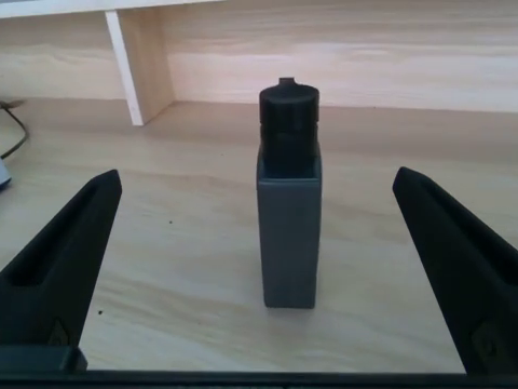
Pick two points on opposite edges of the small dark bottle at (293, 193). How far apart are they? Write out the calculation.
True size ≈ 3.1 cm
Opposite edges: (258, 193), (321, 193)
Size in the image = 321 - 258 = 63 px
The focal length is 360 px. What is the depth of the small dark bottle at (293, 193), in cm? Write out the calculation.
Distance from the camera = focal length · true size / size in the image = 360 · 3.1 / 63 = 17.7 cm
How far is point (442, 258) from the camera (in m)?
0.095
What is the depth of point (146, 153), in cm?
44.3
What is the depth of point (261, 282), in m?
0.260
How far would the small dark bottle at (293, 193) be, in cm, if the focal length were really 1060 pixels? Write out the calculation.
Distance from the camera = focal length · true size / size in the image = 1060 · 3.1 / 63 = 52.2 cm
